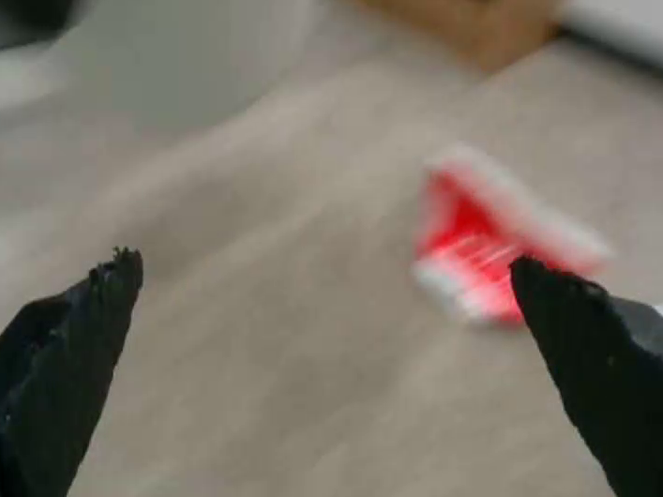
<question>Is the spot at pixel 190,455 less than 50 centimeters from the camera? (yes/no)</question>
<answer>Yes</answer>
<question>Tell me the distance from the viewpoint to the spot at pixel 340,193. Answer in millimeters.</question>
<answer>508 millimeters</answer>
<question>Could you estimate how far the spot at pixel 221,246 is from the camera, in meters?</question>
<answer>0.430 meters</answer>
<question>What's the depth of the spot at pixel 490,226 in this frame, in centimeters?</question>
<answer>45.8 centimeters</answer>
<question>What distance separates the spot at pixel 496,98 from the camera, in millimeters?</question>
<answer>710 millimeters</answer>
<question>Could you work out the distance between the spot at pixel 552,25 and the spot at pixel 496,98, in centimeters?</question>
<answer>27.5 centimeters</answer>
